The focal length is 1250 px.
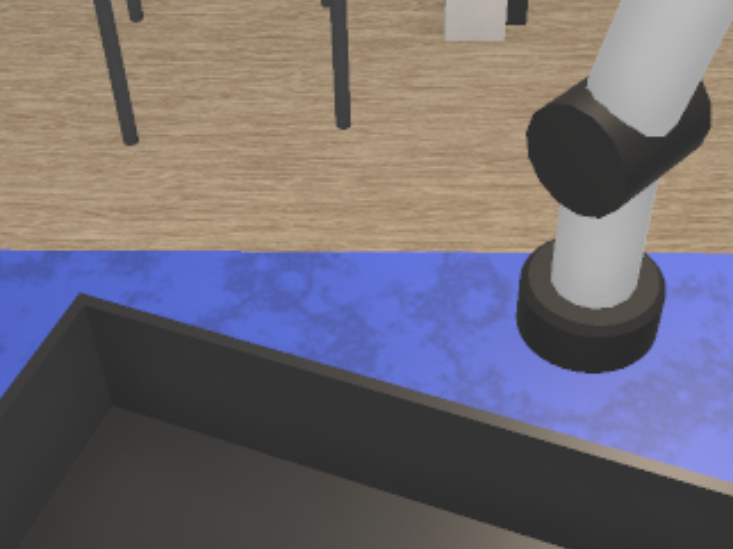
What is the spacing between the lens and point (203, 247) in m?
2.05

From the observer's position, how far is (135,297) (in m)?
0.67

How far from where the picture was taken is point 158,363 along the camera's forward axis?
0.57 metres

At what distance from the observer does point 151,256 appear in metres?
0.69

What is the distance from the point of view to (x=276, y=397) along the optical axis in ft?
1.82
